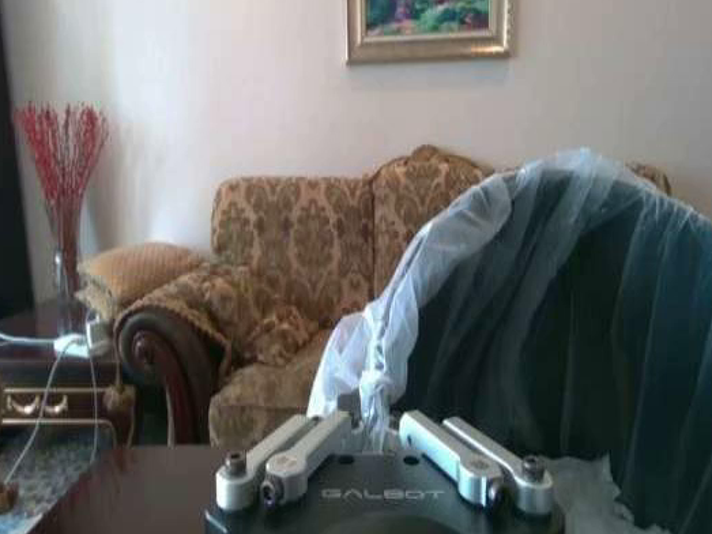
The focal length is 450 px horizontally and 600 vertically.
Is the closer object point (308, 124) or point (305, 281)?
point (305, 281)

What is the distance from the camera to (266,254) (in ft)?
6.512

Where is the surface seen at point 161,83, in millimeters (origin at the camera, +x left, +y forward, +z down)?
(1016, 2259, -716)

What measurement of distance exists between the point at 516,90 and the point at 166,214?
6.116 feet

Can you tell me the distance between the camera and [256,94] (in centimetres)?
224.5

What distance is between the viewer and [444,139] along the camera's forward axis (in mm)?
2227

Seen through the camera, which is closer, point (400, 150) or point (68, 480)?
point (68, 480)

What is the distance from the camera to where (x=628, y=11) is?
212.3 centimetres

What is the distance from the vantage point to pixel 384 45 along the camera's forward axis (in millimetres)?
2180

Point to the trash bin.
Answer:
[586, 322]

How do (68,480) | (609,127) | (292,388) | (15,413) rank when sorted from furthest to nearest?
(609,127) → (68,480) → (15,413) → (292,388)

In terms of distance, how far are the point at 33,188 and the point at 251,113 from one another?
1262mm

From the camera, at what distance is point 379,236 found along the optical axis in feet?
6.562

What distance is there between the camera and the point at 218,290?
1612mm

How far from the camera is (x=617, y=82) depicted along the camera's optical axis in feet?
7.082

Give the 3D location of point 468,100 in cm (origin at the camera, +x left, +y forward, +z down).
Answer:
(-55.9, 220.3, -62.5)

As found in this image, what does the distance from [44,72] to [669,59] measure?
3161 millimetres

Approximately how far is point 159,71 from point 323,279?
47.98 inches
